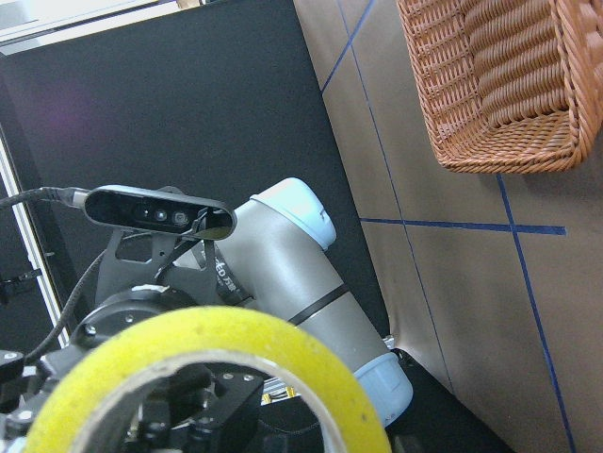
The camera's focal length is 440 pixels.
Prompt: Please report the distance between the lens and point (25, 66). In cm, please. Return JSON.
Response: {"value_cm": 122.9}

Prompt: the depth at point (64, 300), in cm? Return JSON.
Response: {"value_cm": 124.5}

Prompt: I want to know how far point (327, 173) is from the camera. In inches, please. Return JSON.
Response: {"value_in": 52.1}

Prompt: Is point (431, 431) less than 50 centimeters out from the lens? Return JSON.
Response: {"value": false}

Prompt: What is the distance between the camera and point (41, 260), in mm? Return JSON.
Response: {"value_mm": 1203}

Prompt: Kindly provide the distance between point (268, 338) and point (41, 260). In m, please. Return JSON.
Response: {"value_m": 1.298}

